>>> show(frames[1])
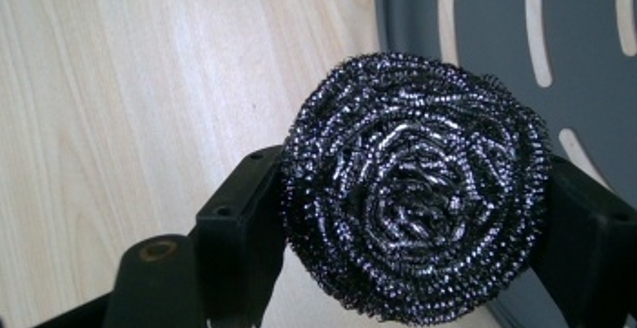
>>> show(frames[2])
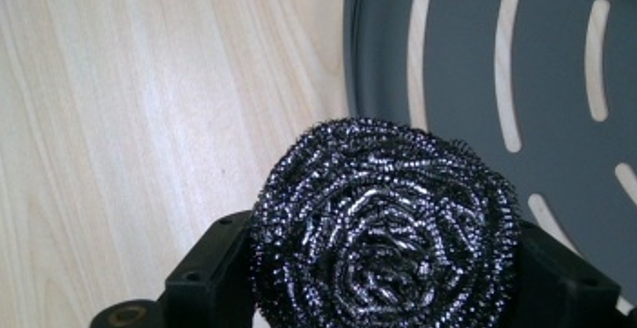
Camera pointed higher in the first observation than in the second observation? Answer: No.
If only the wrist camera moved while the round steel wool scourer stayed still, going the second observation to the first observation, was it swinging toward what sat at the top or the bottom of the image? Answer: The bottom.
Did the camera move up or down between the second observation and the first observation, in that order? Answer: Down.
